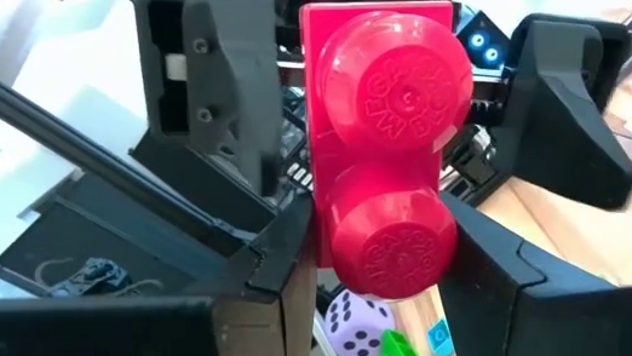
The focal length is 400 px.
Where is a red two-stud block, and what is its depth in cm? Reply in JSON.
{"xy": [389, 85], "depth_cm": 8.0}
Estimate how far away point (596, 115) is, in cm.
11.0
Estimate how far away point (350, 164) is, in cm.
9.7
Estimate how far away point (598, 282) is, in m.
0.061
